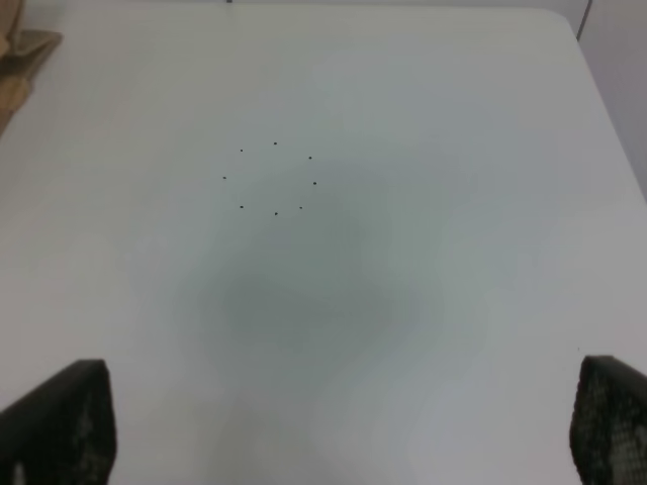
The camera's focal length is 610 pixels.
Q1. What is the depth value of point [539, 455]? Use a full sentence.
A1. The depth of point [539, 455] is 0.379 m.

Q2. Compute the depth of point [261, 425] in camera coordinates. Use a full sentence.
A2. Point [261, 425] has a depth from the camera of 0.381 m.

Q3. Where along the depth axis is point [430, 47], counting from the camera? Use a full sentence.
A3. Seen from the camera, point [430, 47] lies at a depth of 0.654 m.

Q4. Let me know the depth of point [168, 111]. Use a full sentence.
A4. Relative to the camera, point [168, 111] sits at a depth of 0.566 m.

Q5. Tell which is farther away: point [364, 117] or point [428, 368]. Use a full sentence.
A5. In this photo, of point [364, 117] and point [428, 368], the more distant one is point [364, 117].

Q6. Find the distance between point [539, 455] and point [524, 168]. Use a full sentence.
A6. Between point [539, 455] and point [524, 168], the distance is 0.259 m.

